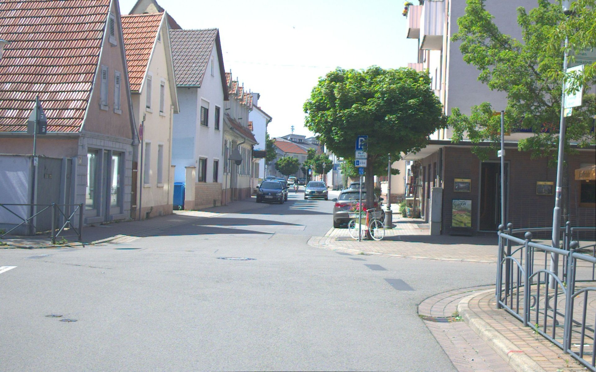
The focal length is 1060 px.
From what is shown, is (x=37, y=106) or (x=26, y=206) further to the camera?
(x=37, y=106)

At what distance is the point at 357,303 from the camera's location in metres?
14.1

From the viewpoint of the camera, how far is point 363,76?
1199 inches

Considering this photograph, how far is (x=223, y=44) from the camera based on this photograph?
180 ft

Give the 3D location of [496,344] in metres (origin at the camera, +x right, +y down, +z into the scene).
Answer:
(2.01, 1.62, 10.65)

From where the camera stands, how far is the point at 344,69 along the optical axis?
1243 inches

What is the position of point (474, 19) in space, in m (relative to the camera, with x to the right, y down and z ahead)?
(4.66, -4.21, 27.75)

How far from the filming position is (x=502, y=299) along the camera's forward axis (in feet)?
48.6

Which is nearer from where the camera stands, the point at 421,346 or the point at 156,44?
the point at 421,346

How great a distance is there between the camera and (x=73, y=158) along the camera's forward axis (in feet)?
96.2

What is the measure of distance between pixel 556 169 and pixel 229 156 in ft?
93.3

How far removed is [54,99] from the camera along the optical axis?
3170 centimetres

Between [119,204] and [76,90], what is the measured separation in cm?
458

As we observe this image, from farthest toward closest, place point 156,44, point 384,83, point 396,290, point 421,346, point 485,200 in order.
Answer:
point 156,44, point 485,200, point 384,83, point 396,290, point 421,346

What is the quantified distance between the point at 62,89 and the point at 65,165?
12.7ft

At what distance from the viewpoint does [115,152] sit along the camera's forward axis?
34.5 meters

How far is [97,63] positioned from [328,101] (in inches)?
279

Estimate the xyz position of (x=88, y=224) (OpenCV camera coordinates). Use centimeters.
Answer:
(-602, 123, 3081)

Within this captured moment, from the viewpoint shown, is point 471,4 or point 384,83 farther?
point 471,4

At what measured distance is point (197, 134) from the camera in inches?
1989

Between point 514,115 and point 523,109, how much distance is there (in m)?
2.74

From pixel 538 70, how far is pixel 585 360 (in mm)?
19074

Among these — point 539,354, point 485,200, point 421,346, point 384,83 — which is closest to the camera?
point 539,354
